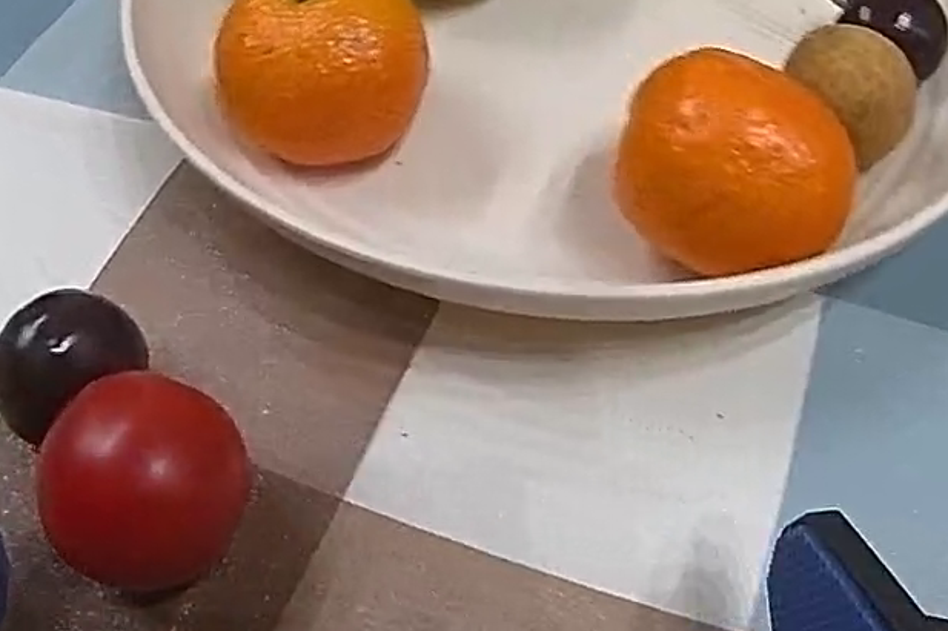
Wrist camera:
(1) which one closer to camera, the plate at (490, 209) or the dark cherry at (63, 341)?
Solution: the dark cherry
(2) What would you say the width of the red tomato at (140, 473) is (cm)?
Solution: 3.3 cm
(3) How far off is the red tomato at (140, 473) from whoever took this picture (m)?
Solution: 0.136 m
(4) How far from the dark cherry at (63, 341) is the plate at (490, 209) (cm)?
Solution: 9.1 cm
